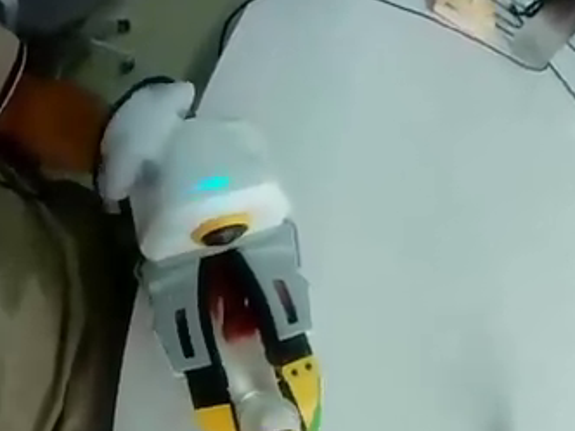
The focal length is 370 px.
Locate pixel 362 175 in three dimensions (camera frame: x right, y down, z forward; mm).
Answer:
(67, -37, 326)

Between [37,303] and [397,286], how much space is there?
0.286 meters

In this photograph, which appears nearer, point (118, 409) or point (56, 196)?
point (118, 409)

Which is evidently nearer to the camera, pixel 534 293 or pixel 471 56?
pixel 534 293

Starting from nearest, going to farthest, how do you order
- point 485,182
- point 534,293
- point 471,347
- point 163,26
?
point 471,347
point 534,293
point 485,182
point 163,26

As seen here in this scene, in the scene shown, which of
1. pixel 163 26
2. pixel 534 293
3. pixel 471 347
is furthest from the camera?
pixel 163 26

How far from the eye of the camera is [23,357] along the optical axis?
0.647 feet

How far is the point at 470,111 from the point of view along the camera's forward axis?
15.89 inches

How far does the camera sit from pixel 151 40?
1405 millimetres

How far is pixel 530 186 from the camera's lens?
37.4 cm

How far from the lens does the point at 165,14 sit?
1509mm

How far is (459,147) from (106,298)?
38.2cm

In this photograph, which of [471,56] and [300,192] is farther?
[471,56]

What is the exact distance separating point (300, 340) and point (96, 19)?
1.829 metres

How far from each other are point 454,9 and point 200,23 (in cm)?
134.7

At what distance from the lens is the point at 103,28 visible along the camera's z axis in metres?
1.384

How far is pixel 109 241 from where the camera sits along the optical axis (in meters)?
0.321

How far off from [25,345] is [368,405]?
257 millimetres

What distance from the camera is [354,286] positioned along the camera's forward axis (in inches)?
10.99

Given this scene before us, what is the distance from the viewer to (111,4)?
1493 mm

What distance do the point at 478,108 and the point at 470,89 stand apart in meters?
0.034

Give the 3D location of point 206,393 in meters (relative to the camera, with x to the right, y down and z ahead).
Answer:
(-0.044, 0.093, 0.176)

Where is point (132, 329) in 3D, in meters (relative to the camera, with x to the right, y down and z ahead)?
(-0.111, 0.078, 0.236)
